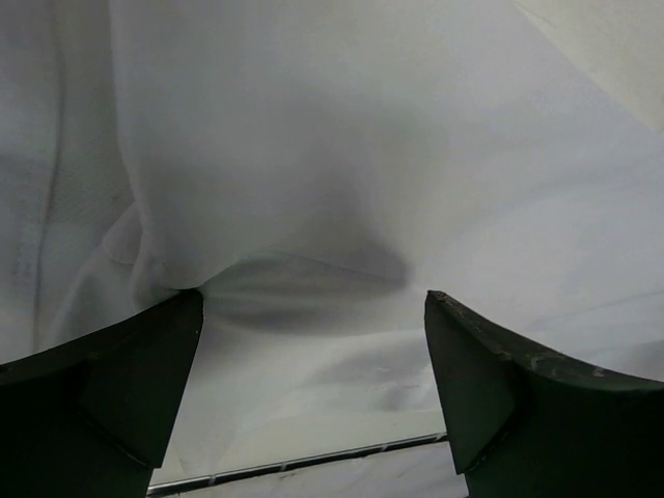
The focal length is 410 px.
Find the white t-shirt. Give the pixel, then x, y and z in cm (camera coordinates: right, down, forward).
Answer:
(342, 136), at (0.6, -3.5, 12.3)

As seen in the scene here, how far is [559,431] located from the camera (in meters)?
0.062

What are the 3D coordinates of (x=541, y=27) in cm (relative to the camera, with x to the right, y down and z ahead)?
(6.4, -6.6, 11.8)

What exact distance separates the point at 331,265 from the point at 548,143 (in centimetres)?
9.5

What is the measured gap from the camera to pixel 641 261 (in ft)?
0.795

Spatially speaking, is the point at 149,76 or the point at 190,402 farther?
the point at 190,402

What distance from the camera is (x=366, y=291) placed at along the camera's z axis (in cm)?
17.6

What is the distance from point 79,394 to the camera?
79mm

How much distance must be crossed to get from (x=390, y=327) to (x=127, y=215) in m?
0.130

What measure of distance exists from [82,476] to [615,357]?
351 mm

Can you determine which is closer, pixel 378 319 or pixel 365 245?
pixel 365 245

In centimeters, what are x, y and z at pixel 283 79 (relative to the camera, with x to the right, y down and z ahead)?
(-1.0, -4.5, 10.6)

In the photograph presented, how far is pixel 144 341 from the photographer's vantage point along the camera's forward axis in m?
0.106

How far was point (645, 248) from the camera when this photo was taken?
236 mm

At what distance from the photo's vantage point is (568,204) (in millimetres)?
187

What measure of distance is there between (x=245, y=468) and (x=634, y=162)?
0.296 metres

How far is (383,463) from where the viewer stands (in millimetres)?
376

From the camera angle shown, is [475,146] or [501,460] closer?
[501,460]
